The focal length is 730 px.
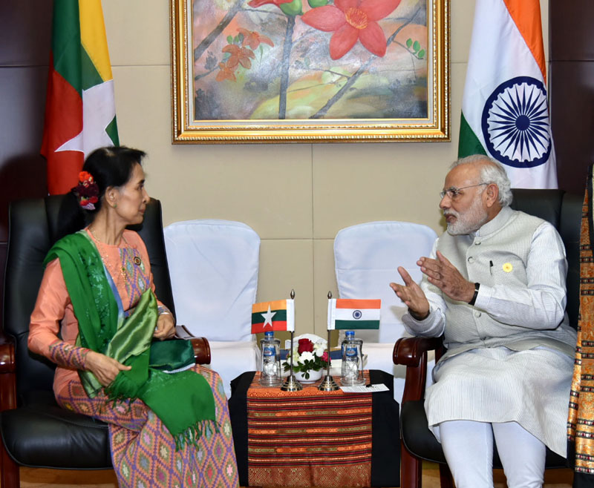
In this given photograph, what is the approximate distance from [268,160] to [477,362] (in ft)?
6.52

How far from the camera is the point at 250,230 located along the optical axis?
4031 mm

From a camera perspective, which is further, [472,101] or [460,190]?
[472,101]

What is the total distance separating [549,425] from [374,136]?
7.06 ft

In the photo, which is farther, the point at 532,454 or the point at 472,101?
the point at 472,101

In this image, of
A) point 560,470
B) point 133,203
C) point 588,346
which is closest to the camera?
point 588,346

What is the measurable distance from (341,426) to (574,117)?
2.33 metres

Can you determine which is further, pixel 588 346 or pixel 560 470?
pixel 560 470

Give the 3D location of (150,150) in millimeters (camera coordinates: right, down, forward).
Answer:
(-836, -531, 4141)

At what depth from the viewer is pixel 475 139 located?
12.3 ft

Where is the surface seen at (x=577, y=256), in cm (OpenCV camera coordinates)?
(110, 5, 284)

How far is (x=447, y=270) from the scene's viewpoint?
2.47m

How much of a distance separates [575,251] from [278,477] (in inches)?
57.1

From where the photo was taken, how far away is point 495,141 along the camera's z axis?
3705mm

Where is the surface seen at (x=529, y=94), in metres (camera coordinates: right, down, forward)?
(1.18, -0.76, 3.69)

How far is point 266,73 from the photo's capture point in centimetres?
405

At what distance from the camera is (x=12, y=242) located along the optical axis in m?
2.84

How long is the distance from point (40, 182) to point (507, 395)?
291cm

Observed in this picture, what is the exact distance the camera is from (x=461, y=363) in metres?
2.55

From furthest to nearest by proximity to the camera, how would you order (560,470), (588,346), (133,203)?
(560,470)
(133,203)
(588,346)

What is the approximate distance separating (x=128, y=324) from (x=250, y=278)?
1.51m

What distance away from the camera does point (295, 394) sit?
2756mm

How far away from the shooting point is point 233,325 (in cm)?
393
